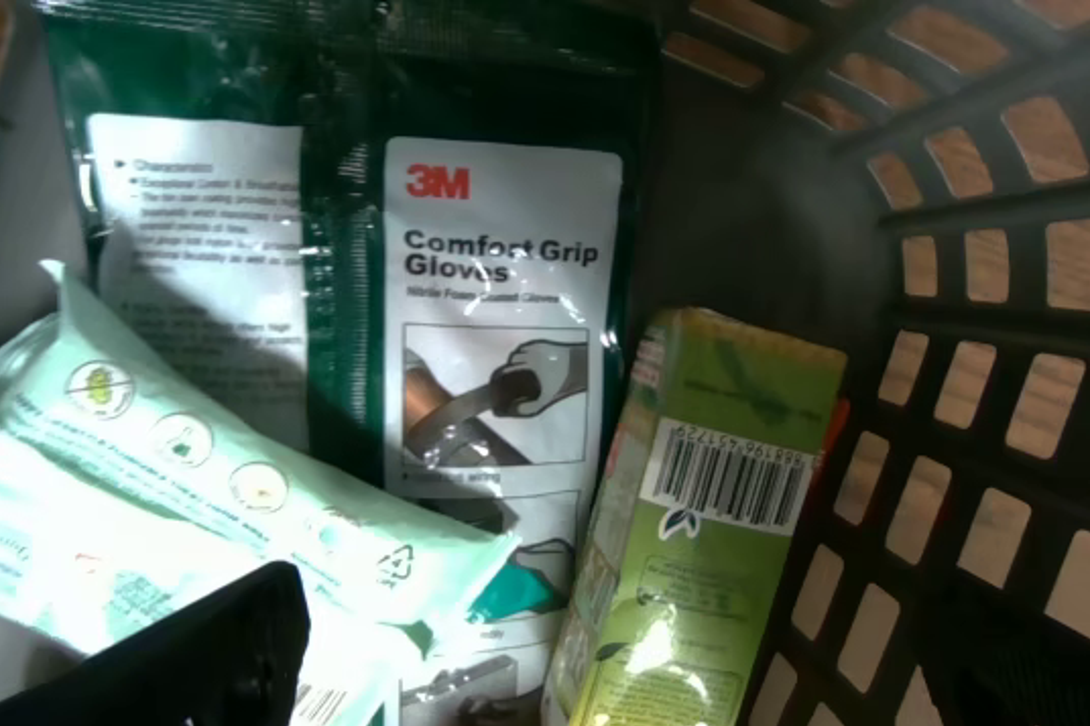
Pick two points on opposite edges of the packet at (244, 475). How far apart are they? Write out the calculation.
Real span ~ 12.1 cm
Opposite edges: (16, 339), (465, 607)
Apparent span = sqrt((465 - 16)**2 + (607 - 339)**2) = 523 px
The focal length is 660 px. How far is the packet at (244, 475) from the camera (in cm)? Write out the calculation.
Distance = focal length * real span / apparent span = 660 * 12.1 / 523 = 15.3 cm
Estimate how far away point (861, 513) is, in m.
0.187
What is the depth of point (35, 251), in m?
0.158
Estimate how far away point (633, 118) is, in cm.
17.7
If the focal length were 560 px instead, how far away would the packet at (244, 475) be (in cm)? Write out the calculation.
Distance = focal length * real span / apparent span = 560 * 12.1 / 523 = 13.0 cm
